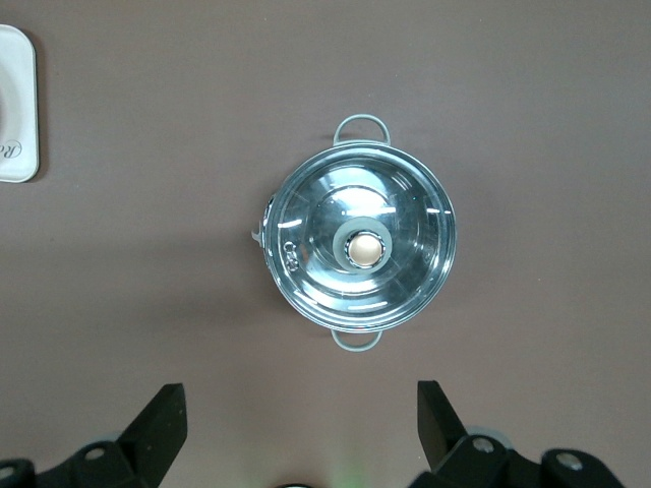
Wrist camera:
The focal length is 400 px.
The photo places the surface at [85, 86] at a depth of 578 mm.
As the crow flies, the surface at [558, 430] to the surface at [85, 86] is 953 mm.
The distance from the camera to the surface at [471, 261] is 631 mm.
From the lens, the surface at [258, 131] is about 593 mm away.
